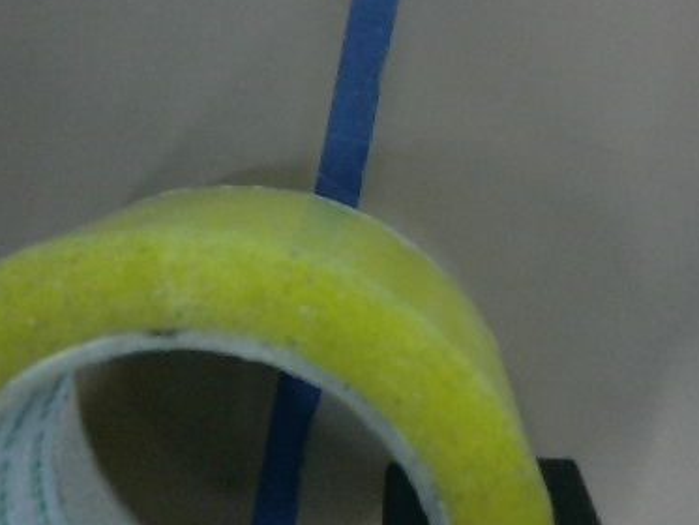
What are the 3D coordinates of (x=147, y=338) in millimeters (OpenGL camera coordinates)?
(-28, -11, -126)

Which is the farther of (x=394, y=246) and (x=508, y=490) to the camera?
(x=394, y=246)

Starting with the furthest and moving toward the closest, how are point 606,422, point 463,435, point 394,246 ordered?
point 606,422 → point 394,246 → point 463,435

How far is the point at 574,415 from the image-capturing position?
0.639 ft

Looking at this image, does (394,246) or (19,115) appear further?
(19,115)

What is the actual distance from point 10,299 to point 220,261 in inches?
1.16

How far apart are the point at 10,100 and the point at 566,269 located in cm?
12.8

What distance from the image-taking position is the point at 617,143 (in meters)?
0.18

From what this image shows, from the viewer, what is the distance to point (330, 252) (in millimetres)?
129

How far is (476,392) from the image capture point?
0.13 m

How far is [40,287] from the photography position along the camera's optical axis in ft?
0.41

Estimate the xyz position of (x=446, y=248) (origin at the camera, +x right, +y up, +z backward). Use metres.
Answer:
(0.021, 0.003, -0.190)

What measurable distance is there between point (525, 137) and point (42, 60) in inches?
4.20

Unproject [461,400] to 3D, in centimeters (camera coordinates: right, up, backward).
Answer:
(1.6, -2.0, -12.7)

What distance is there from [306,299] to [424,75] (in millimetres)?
79

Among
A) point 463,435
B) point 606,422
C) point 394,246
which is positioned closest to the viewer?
point 463,435

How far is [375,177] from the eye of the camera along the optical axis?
7.45 inches

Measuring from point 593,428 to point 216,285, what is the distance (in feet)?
0.35

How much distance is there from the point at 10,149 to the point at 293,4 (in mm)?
70

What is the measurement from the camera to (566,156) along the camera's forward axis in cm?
18.4

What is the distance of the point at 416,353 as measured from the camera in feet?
0.41

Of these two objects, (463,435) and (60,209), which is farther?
(60,209)

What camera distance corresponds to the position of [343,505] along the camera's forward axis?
8.01 inches
